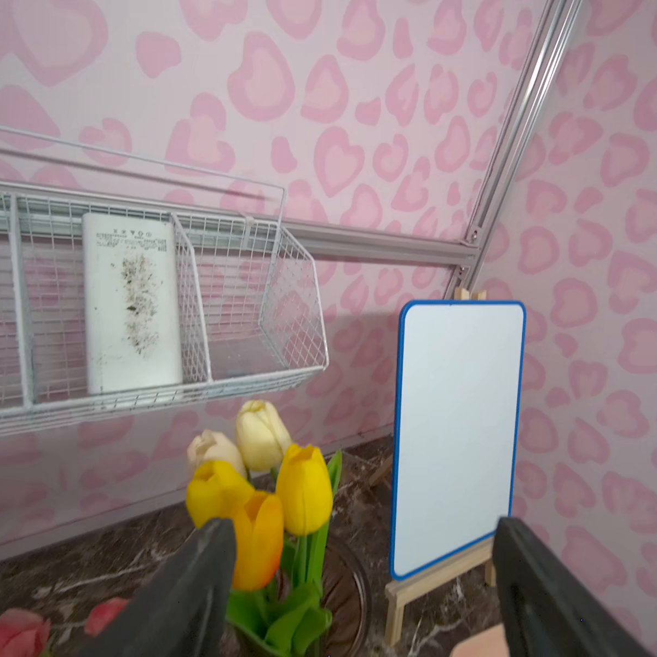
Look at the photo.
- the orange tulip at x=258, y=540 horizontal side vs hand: left
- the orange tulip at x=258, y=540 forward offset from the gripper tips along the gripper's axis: 4.8 cm
